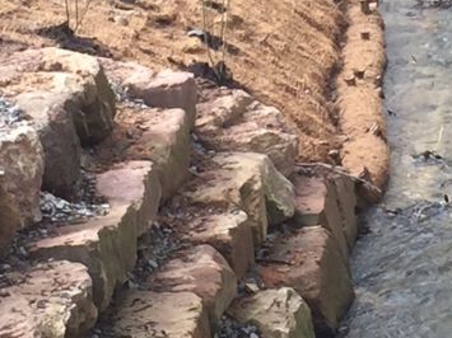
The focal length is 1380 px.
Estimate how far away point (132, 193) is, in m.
5.43
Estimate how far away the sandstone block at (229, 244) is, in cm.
567.6
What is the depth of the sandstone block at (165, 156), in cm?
597.7
